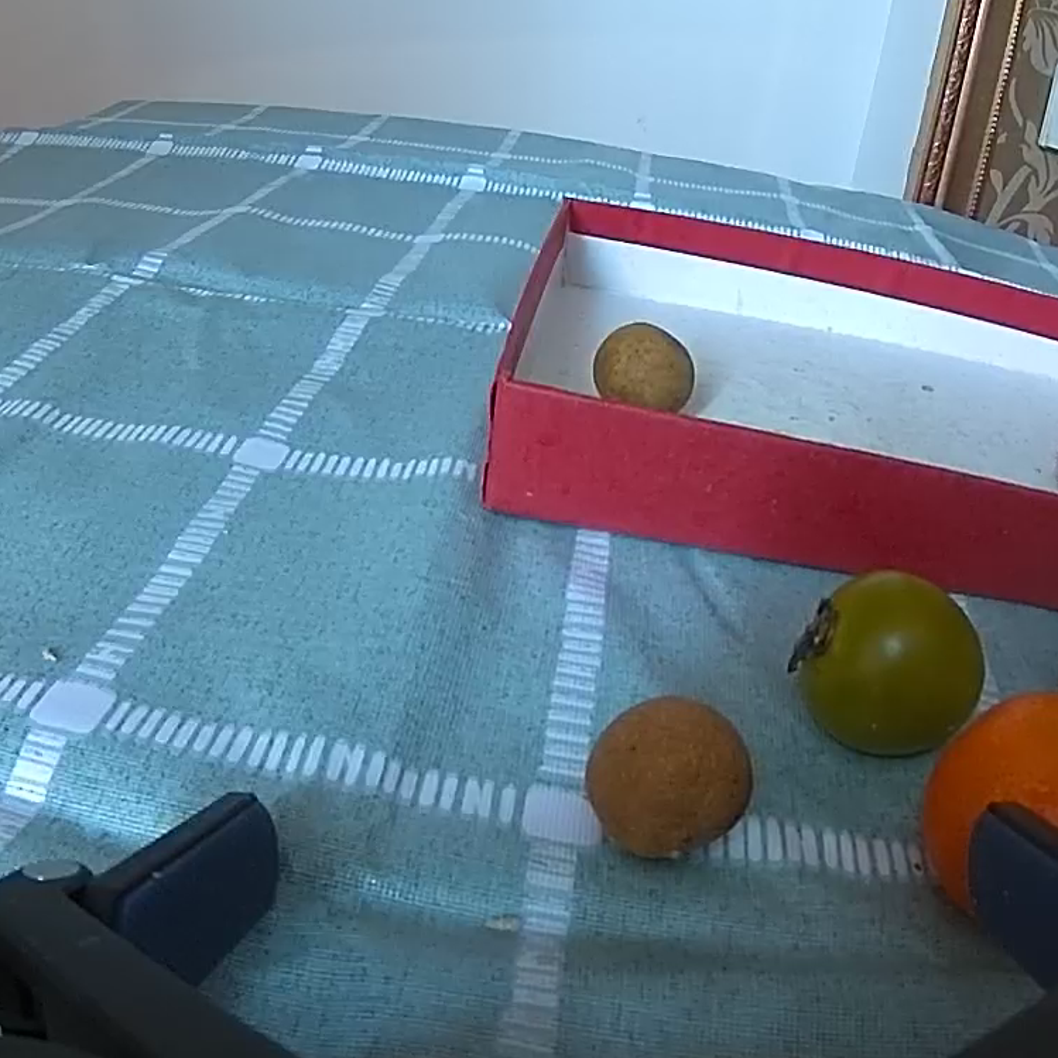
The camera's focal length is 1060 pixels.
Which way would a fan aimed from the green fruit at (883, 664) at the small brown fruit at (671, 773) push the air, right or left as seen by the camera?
left
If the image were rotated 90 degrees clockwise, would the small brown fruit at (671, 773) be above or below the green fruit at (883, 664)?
above
